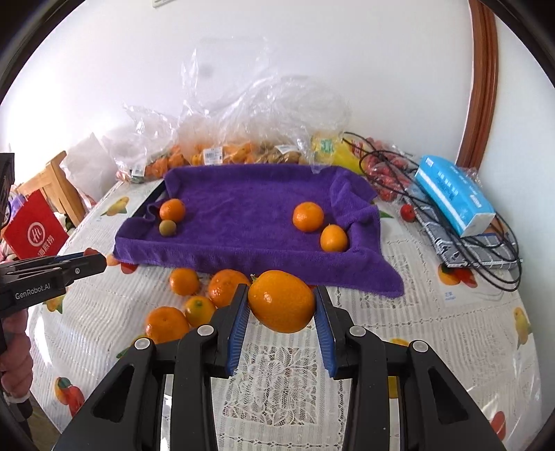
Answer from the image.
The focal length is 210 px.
> Find the depth of the point at (338,278). (in centimetres) Roughly is fine.
22
> What's the as-the-crow-flies distance from the point at (250,145) to the point at (204,182) in centimetres? Roughly is fine.
12
> How far into the scene is the point at (424,115), counting from the camera in centimetres? Roughly is fine.
38
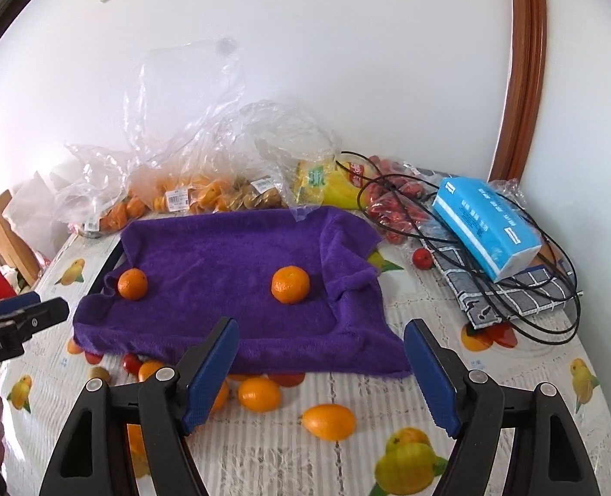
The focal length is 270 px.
> Find the depth of the point at (202,390). (in centimetres) Roughly is fine.
7
> What's the as-the-crow-flies distance from the point at (229,470) to the point at (101,240) in centimetres? Roughly is fine.
45
> How far into the scene is the point at (346,461), counting from the camera in centimetres? Roughly is fine.
16
